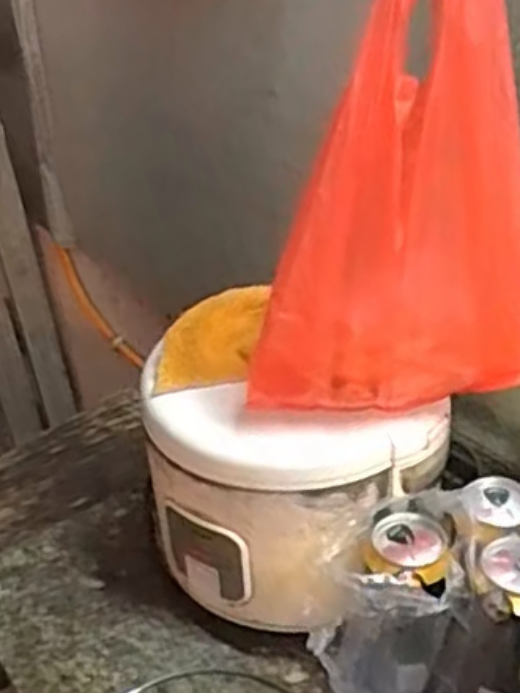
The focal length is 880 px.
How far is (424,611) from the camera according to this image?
0.634 metres

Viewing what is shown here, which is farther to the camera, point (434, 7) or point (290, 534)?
point (290, 534)

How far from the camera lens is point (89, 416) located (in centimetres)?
126.3

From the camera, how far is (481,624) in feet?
2.074

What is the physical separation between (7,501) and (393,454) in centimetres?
64.6

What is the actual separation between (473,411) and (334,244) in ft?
1.344

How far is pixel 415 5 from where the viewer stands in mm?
516

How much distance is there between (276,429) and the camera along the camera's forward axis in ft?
2.190

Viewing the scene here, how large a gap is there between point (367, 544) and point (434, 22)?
0.362 meters

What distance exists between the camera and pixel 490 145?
0.565 meters

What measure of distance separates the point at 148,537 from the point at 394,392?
0.390m

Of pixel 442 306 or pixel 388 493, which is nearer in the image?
pixel 442 306

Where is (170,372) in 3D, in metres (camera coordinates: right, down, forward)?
(-0.075, 0.022, 0.732)

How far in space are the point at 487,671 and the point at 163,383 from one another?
336mm

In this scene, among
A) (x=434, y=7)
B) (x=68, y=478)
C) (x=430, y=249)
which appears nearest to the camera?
(x=434, y=7)

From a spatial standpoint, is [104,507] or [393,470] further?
[104,507]

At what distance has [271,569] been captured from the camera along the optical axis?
718mm

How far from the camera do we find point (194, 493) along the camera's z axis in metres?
0.708

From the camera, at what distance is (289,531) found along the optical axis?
694mm

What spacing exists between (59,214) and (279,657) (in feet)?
3.224

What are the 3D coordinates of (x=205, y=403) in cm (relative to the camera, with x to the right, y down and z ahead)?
(-4.4, 4.7, 70.2)

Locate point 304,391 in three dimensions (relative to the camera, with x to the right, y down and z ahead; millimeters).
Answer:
(32, 33, 637)

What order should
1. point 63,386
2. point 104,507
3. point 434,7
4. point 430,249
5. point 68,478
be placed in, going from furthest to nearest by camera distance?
point 63,386 > point 68,478 > point 104,507 > point 430,249 > point 434,7
